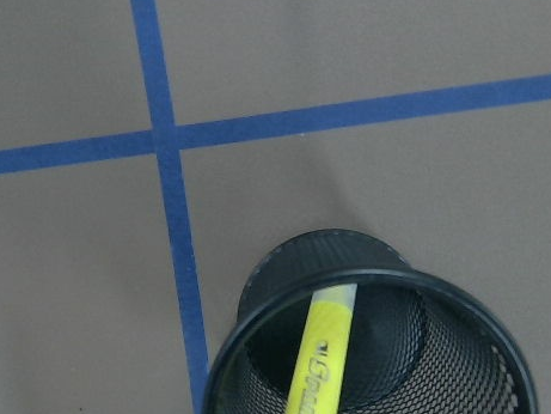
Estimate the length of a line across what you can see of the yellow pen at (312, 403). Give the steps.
True size: about 1.5 cm
Endpoints: (288, 399), (337, 408)
Size in the image = sqrt((337 - 288)^2 + (408 - 399)^2) = 50 px
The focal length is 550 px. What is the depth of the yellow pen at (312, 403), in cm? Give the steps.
Depth = focal length * true size / size in the image = 550 * 1.5 / 50 = 16.5 cm
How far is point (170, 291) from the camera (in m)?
0.24
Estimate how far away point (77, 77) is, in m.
0.23
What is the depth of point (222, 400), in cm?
18.2
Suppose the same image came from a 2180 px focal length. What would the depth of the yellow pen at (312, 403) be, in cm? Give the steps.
Depth = focal length * true size / size in the image = 2180 * 1.5 / 50 = 65.4 cm
